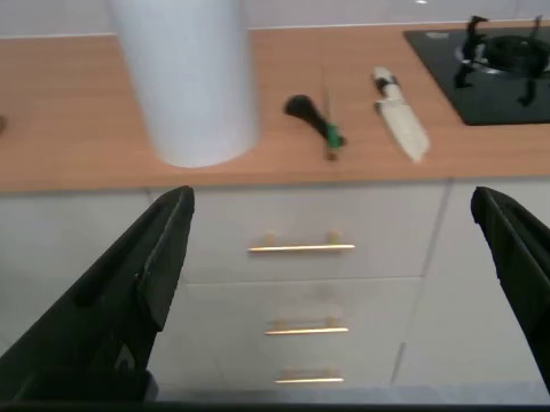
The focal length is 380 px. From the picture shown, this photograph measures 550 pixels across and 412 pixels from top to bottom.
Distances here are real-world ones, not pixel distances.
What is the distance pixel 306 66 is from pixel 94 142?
358 mm

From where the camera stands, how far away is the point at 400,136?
0.457 metres

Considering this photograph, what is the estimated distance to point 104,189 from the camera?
0.489 m

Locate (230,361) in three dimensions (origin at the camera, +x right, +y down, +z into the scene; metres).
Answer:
(-0.094, 0.330, 0.803)

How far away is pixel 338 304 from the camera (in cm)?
63.9

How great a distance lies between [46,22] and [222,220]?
2.340 feet

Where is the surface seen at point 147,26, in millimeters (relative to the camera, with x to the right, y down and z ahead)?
(-119, -168, 357)

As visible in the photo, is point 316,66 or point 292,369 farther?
point 292,369

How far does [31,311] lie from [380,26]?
2.912 ft

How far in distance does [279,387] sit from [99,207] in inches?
24.41

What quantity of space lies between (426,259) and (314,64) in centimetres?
38.2

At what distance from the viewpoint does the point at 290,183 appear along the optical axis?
18.37 inches

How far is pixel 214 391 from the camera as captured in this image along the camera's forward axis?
92.9cm

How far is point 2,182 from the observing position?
0.479 meters

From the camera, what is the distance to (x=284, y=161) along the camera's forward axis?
0.456 m

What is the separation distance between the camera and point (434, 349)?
2.408 feet

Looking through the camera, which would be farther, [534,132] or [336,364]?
[336,364]

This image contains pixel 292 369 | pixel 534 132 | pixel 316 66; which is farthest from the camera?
pixel 292 369

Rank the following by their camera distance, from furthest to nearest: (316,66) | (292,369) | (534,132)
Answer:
(292,369) → (316,66) → (534,132)

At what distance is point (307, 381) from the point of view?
2.726 ft

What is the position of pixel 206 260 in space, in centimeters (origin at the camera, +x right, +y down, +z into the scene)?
(-10.3, 8.2, 57.6)

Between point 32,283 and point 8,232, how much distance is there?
0.420 ft
